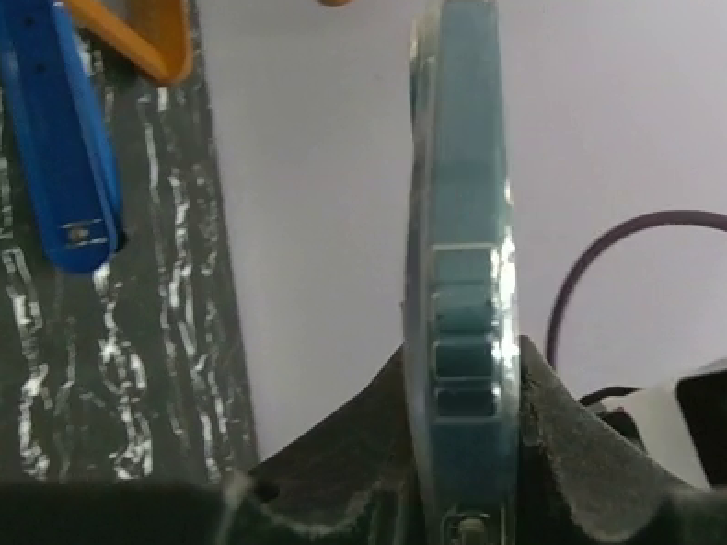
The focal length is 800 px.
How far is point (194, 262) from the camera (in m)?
0.646
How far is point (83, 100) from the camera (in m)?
0.441
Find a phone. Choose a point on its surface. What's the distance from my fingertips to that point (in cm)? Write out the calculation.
Where the fingertips would meet: at (471, 351), depth ≈ 14.9 cm
Phone: at (461, 175), depth ≈ 9.5 cm
Forward = object depth - fingertip depth = 9.5 - 14.9 = -5.4 cm
Right of the fingertips ≈ 0.0 cm
Down from the fingertips ≈ -2.7 cm
Straight-line distance = √(forward² + right² + down²) = √((-5.4)² + 0.0² + (-2.7)²) = 6.0 cm
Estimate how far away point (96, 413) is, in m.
0.464
